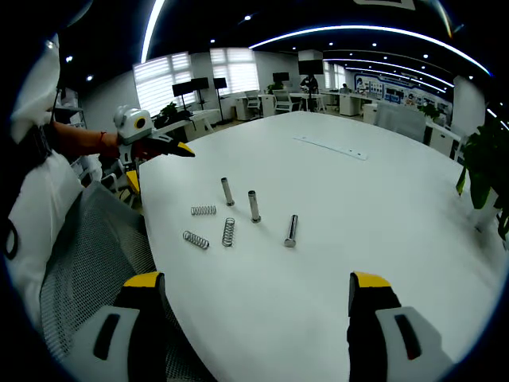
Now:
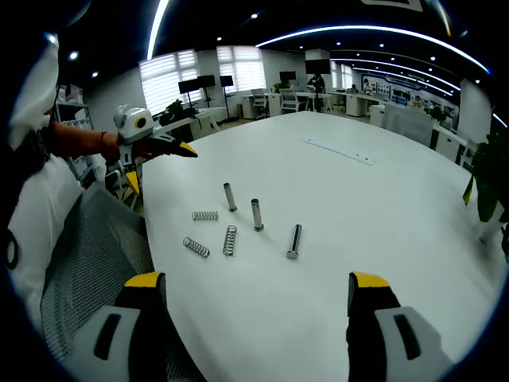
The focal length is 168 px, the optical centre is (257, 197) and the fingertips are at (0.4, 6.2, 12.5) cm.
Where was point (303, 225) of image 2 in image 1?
[299, 215]
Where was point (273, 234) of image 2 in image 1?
[271, 225]
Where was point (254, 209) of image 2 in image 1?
[252, 201]
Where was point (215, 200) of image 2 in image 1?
[212, 196]
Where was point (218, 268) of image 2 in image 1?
[217, 259]
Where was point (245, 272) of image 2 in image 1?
[244, 263]
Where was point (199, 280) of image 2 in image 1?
[199, 271]
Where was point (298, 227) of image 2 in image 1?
[295, 217]
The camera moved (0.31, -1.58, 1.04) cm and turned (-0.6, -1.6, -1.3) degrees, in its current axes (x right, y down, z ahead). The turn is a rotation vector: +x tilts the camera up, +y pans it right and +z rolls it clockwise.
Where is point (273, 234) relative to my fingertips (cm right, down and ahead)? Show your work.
In image 1: (271, 225)
Lens distortion: too large to triangulate
Depth by eye ≈ 27.0 cm
Right of the camera ≈ 2.7 cm
Down from the camera ≈ 6.1 cm
Offset = (right, down, depth) - fingertips = (2.7, 6.1, 27.0) - (0.4, 6.2, 12.5) = (2.3, -0.1, 14.5) cm
Would closing now pinch that exact spot? no
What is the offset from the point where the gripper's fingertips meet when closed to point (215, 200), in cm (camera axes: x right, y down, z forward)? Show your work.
In image 1: (212, 196)
Lens distortion: small
With the camera's turn undone = (212, 196) rotated by (0.6, 1.6, 1.3) degrees = (217, 193)
Disparity in y = 193 - 200 = -7 px, too small to triangulate
Depth by eye ≈ 36.3 cm
Right of the camera ≈ -9.4 cm
Down from the camera ≈ 0.9 cm
Offset = (right, down, depth) - fingertips = (-9.4, 0.9, 36.3) - (0.4, 6.2, 12.5) = (-9.8, -5.3, 23.8) cm
Would closing now pinch that exact spot? no
